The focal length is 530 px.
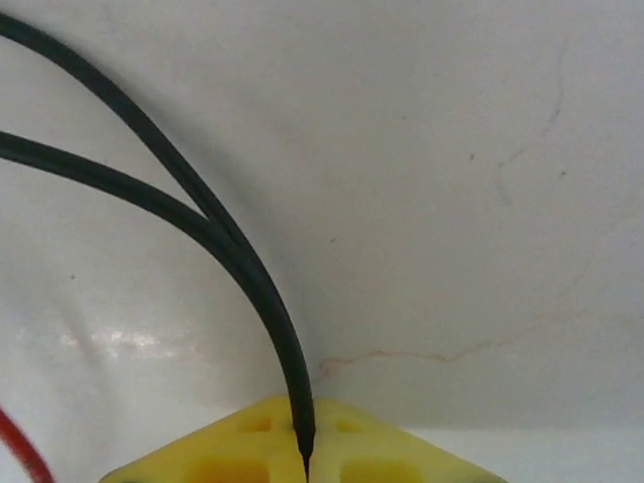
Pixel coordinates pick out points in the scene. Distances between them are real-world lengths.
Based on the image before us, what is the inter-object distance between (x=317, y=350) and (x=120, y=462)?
49mm

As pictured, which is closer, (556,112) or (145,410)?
(556,112)

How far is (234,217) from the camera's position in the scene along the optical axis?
0.086 metres

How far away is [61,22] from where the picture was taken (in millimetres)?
77

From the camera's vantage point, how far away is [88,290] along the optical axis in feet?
0.301

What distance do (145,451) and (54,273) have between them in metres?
0.040

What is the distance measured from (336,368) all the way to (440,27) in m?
0.058

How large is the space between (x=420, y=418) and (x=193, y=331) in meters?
0.044

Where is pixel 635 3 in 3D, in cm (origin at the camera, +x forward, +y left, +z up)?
(7.3, -4.2, 3.2)

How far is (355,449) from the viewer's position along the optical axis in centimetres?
7.3

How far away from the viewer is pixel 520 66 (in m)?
0.076

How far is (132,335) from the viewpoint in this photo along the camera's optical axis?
3.72 inches

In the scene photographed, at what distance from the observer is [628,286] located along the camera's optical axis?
0.285ft

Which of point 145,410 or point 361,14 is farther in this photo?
point 145,410

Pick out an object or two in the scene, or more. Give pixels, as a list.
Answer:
- black cable (262, 293)

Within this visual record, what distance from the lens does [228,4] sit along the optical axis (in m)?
0.075

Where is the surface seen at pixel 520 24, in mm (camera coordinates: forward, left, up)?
(74, -28, 30)
